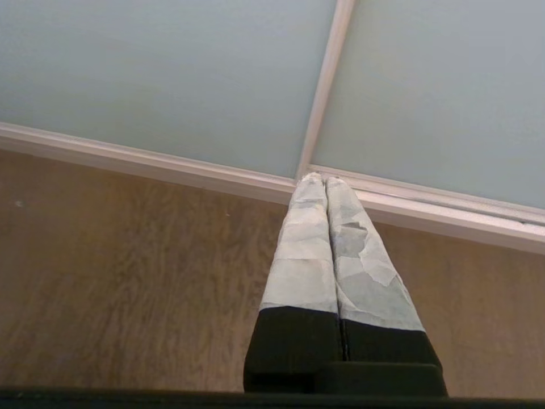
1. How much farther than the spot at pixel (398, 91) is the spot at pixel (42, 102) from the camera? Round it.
0.17 m
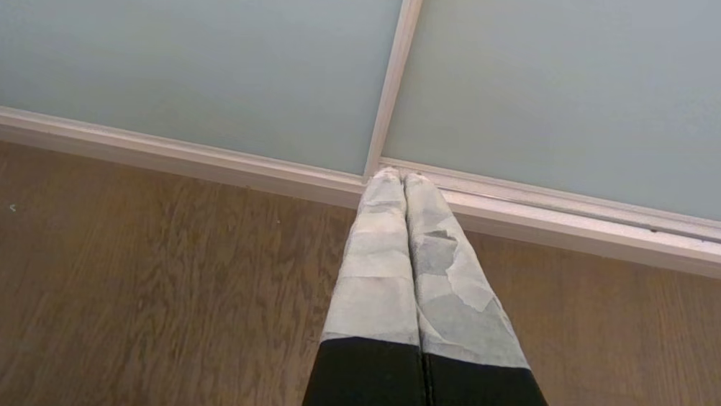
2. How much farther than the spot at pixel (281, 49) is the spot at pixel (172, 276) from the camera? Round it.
0.23 m
